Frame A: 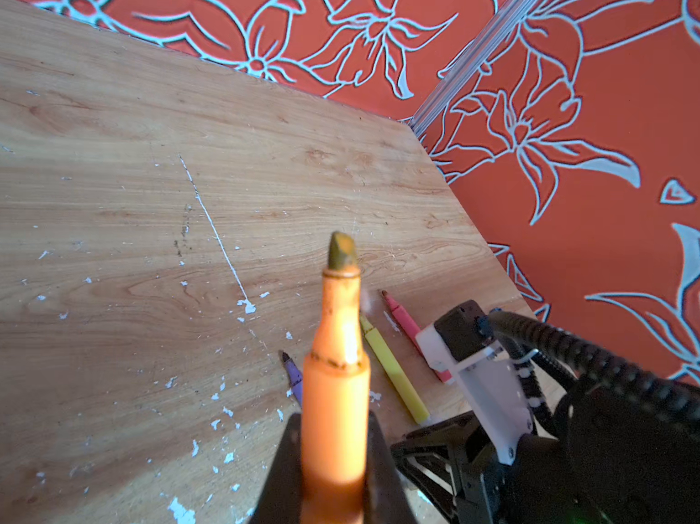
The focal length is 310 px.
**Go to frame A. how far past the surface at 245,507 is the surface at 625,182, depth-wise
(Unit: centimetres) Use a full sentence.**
Measured from the camera, the surface at 625,182 sits behind the surface at 245,507 by 36.9 cm.

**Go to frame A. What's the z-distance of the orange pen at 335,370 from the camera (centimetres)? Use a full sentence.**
The depth at the orange pen at 335,370 is 6.5 cm.

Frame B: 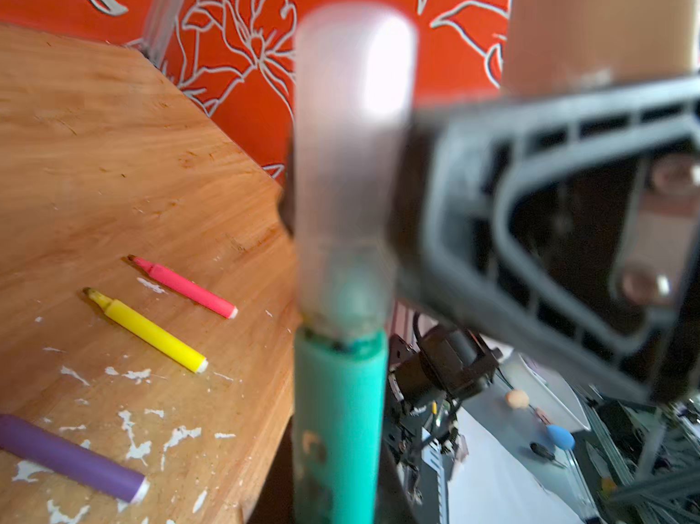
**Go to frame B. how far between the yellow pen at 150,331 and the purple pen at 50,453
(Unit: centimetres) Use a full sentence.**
As the crow flies, the yellow pen at 150,331 to the purple pen at 50,453 is 10.0 cm.

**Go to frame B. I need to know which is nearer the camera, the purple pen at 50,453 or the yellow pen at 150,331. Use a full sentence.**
Looking at the purple pen at 50,453 and the yellow pen at 150,331, the camera sits closer to the purple pen.

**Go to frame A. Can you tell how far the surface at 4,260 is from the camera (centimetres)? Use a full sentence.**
From the lens, the surface at 4,260 is about 18.5 cm away.

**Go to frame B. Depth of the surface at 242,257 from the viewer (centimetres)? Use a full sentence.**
The z-distance from the camera to the surface at 242,257 is 42.2 cm.

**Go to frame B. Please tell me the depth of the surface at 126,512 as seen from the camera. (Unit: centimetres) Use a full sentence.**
The range from the camera to the surface at 126,512 is 19.6 cm.

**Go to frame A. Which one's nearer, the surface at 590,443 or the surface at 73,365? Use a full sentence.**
Looking at the surface at 590,443 and the surface at 73,365, the camera sits closer to the surface at 590,443.

